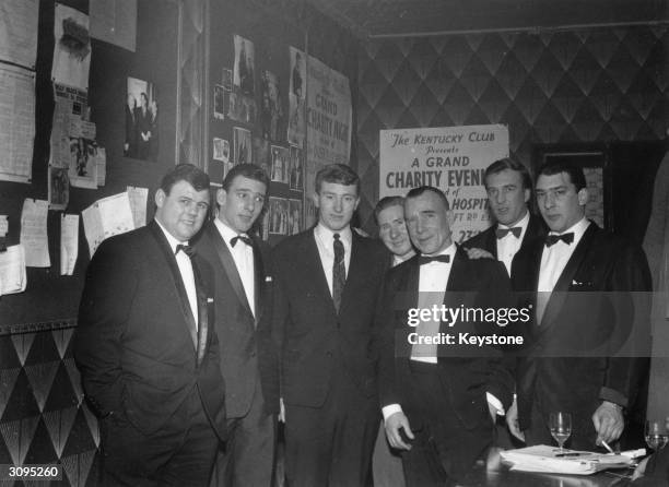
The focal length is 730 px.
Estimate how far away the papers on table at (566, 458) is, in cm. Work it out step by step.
Opposite edges: (499, 455), (633, 463)
Actual size ≈ 36.5 cm
Apparent size = √((633 - 499)² + (463 - 455)²) = 134 px
Distance from the camera = focal length × actual size / apparent size = 730 × 36.5 / 134 = 198.8 cm
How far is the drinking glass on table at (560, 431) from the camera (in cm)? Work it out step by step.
Opposite edges: (558, 411), (562, 452)
Actual size ≈ 11.7 cm
Apparent size = √((562 - 558)² + (452 - 411)²) = 41 px
Distance from the camera = focal length × actual size / apparent size = 730 × 11.7 / 41 = 208.3 cm
